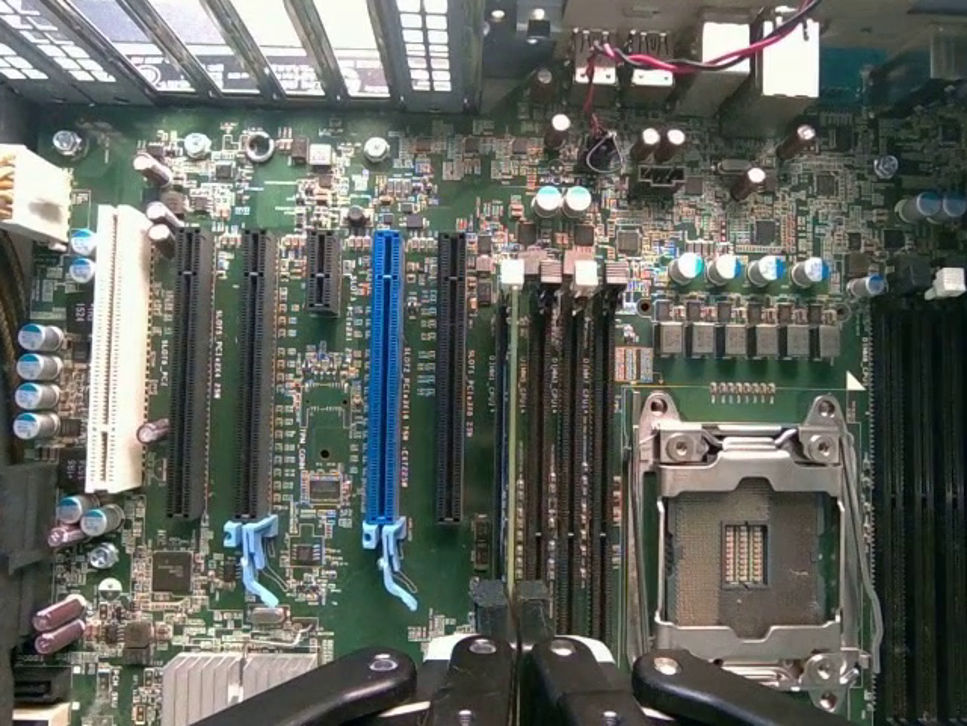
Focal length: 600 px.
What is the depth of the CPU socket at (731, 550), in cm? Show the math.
Physical span ≈ 7.7 cm
Endpoints: (627, 548), (866, 554)
Apparent span = √((866 - 627)² + (554 - 548)²) = 239 px
Depth = focal length · physical span / apparent span = 600 · 7.7 / 239 = 19.3 cm
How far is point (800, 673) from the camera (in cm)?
19.0
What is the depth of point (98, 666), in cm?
18.7
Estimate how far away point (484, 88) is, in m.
0.20
